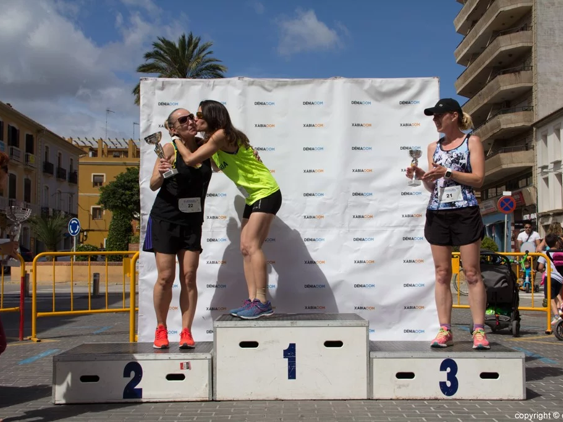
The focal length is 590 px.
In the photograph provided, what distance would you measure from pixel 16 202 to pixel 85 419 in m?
1.97

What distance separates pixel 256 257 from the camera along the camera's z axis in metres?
5.19

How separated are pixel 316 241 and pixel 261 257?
1.15m

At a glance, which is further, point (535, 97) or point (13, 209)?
point (535, 97)

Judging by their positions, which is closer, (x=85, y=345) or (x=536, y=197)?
(x=85, y=345)

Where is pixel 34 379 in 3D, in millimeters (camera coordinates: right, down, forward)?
(-2427, 1651, 5819)

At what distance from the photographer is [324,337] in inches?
182

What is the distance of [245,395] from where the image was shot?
458 cm

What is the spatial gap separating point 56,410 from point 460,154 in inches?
153

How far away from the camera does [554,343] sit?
26.0 ft

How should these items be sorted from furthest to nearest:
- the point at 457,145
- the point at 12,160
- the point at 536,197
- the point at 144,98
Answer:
1. the point at 12,160
2. the point at 536,197
3. the point at 144,98
4. the point at 457,145

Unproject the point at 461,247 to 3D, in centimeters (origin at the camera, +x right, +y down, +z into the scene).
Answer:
(155, 31, 502)

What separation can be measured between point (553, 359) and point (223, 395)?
4.01m

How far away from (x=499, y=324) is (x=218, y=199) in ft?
16.0

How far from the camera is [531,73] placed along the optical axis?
4000 cm

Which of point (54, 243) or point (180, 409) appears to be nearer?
point (180, 409)

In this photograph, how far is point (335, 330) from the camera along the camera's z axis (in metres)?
4.61

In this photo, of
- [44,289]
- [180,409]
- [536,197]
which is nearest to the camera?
[180,409]

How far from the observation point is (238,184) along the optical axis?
5.43 metres

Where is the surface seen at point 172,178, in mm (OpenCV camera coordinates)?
(-949, -286, 5151)

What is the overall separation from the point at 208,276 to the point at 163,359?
1.68 m

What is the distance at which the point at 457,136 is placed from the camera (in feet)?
17.2

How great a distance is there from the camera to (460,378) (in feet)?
14.9
